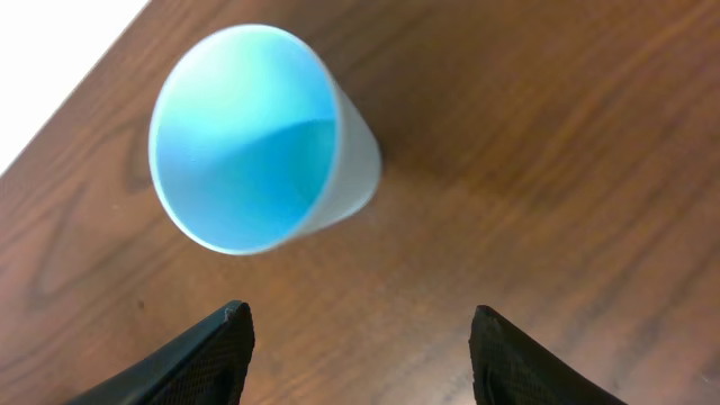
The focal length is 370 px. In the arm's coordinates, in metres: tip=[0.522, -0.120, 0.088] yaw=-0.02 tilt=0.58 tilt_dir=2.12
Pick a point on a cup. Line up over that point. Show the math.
Cup: at (266, 153)
Going straight down, the gripper lands at: (419, 280)
Offset right in the picture ~ -0.071 m
Offset up in the picture ~ 0.063 m
Picture right, in the arm's axes = (cos(yaw), sin(yaw)) = (cos(-0.02), sin(-0.02)) = (1.000, -0.020)
Picture up, in the arm's axes = (-sin(yaw), cos(yaw)) = (0.020, 1.000)
Move = offset right * picture right + offset up * picture up = -0.071 * (1.000, -0.020) + 0.063 * (0.020, 1.000) = (-0.070, 0.064) m
Target = tip + move = (0.522, -0.120) + (-0.070, 0.064) = (0.452, -0.056) m
Length of the move = sqrt((-0.070)**2 + 0.064**2) = 0.095 m
Lined up to begin with (within 0.02 m)? 0.095 >= 0.02, so no
